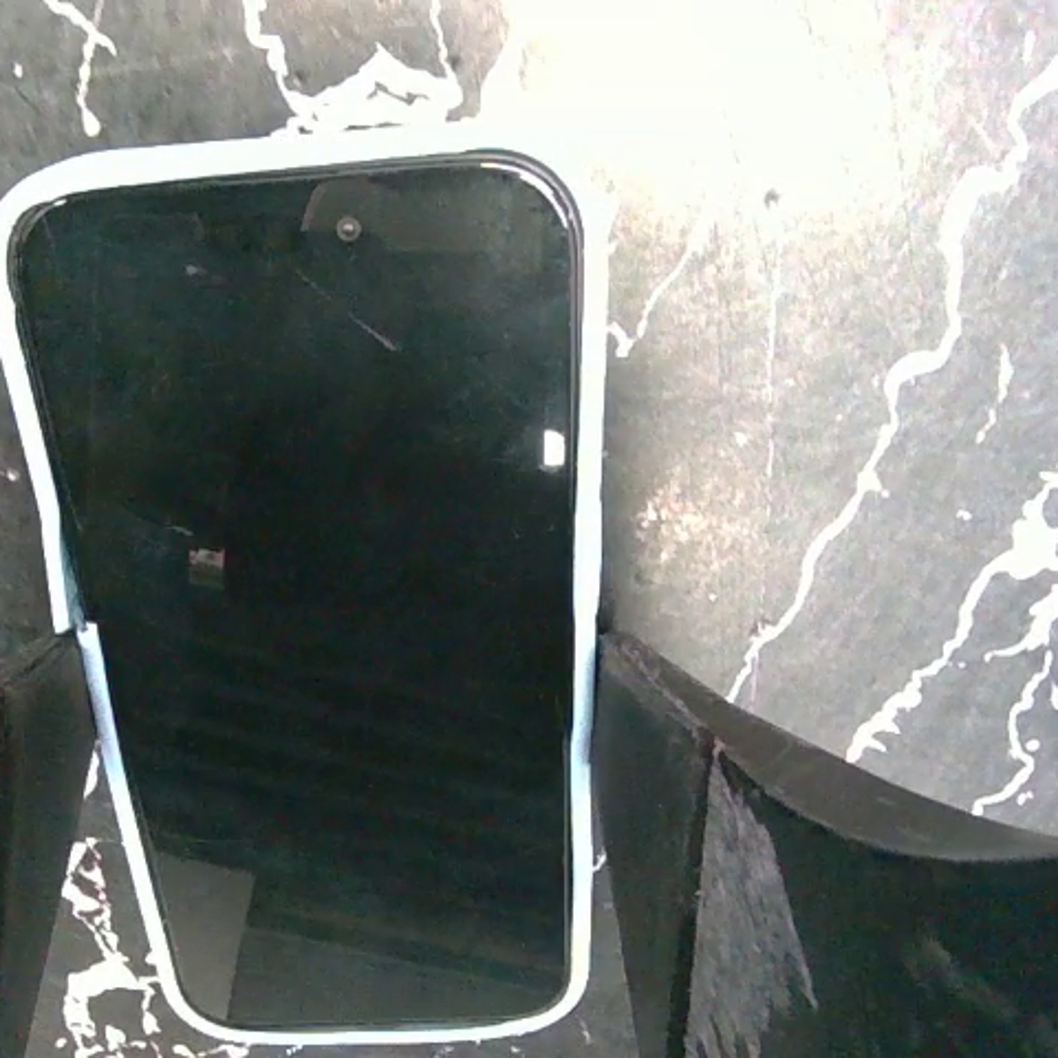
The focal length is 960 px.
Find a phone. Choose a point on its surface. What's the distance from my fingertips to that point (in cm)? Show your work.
Where the fingertips would meet: at (343, 652), depth ≈ 14.9 cm
Phone: at (298, 309), depth ≈ 11.6 cm
Ahead = object depth − fingertip depth = 11.6 − 14.9 = -3.3 cm
Right of the fingertips ≈ -0.4 cm
Down from the fingertips ≈ -4.5 cm
Total distance = √(ahead² + right² + down²) = √((-3.3)² + (-0.4)² + (-4.5)²) = 5.6 cm
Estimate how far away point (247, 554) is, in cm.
12.8
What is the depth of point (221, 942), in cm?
15.9
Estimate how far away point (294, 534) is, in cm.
12.7
